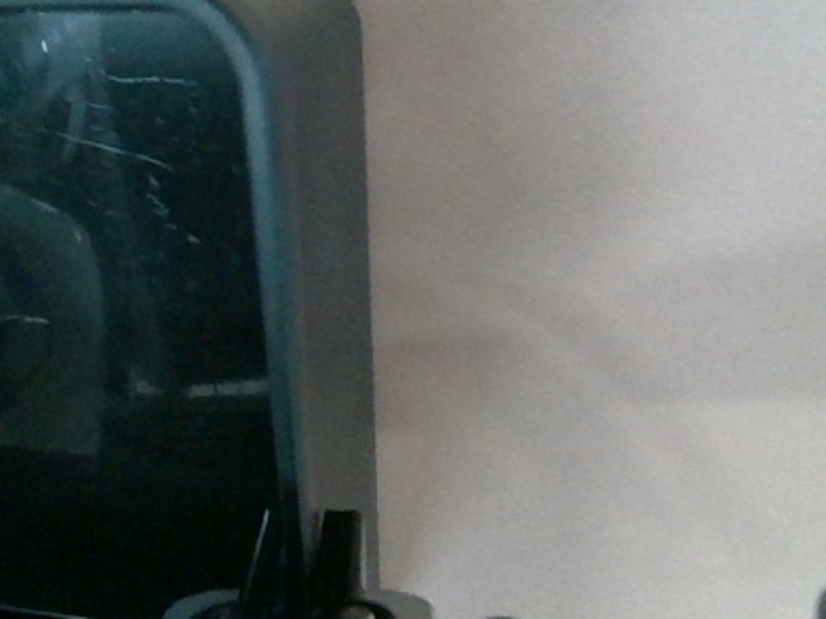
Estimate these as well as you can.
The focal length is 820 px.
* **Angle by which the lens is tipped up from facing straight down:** 28°
